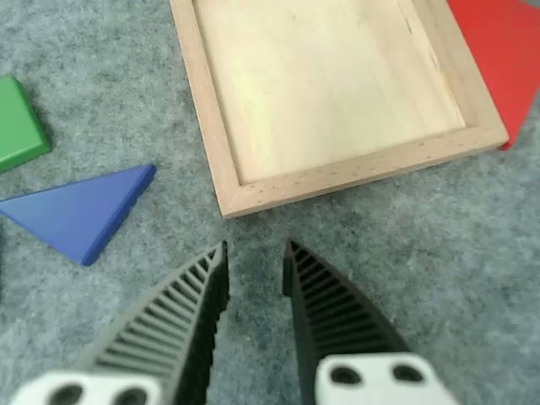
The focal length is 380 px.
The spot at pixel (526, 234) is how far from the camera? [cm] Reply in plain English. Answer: Somewhere near 15.4 cm.
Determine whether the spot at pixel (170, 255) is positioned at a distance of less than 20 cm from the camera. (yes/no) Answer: Yes.
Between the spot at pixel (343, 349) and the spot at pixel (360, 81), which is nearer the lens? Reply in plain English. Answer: It's the spot at pixel (343, 349).
